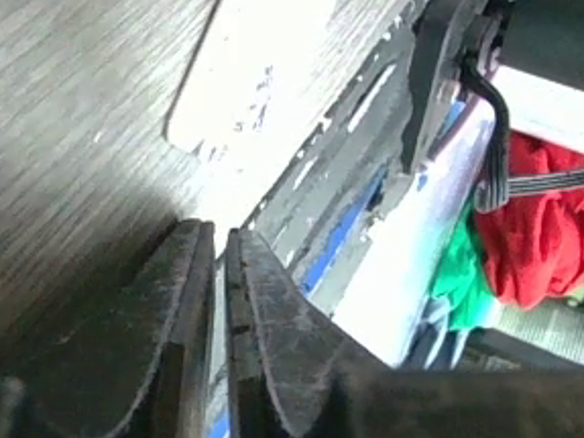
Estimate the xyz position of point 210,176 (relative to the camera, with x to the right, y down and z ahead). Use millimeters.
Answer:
(-14, -8, 150)

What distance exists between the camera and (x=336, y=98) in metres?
0.21

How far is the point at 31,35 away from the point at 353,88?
0.15 meters

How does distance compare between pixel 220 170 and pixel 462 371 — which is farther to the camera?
pixel 220 170

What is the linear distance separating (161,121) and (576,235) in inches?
27.62

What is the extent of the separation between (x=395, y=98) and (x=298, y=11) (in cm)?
12.8

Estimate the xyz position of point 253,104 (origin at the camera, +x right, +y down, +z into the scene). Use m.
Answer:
(-0.007, -0.021, 0.157)

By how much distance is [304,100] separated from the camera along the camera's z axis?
18.7 centimetres

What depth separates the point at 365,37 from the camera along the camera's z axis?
219mm

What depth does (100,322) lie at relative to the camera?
0.315 feet

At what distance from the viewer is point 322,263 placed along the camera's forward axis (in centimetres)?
26.6

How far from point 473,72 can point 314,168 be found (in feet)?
0.51

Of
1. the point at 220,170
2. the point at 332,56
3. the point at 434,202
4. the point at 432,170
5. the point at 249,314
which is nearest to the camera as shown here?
the point at 249,314

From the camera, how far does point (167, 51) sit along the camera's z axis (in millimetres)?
114

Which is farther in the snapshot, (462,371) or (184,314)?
(184,314)

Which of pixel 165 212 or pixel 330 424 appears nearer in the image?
pixel 330 424

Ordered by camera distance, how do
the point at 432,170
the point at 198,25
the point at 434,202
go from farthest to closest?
the point at 434,202
the point at 432,170
the point at 198,25

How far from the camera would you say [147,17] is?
10.5 cm

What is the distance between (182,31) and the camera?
116mm

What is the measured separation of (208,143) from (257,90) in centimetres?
1.9

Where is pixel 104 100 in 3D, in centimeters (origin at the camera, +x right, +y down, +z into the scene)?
(-2.3, -1.4, 10.4)

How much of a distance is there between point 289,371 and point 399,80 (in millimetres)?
210

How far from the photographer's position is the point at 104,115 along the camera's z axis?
0.345ft
